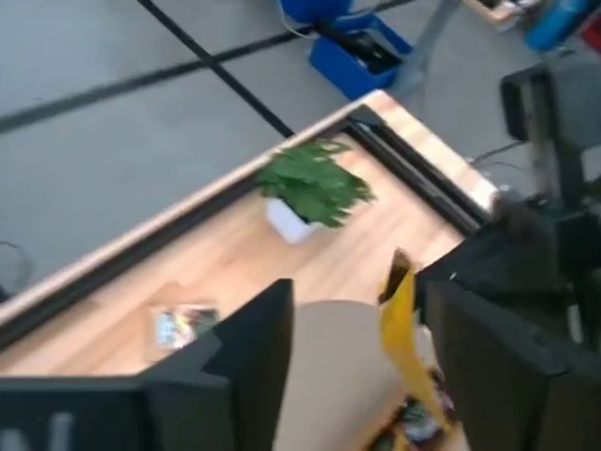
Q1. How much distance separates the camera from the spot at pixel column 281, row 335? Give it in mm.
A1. 87 mm.

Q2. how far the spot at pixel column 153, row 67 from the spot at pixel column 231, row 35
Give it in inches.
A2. 21.7 in.

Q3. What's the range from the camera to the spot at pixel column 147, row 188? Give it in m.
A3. 1.543 m.

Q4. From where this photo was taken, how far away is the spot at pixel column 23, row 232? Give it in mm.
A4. 1310 mm.

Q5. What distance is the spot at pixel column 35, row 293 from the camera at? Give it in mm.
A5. 422 mm.

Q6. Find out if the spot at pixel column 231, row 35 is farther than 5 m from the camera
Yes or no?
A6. No.

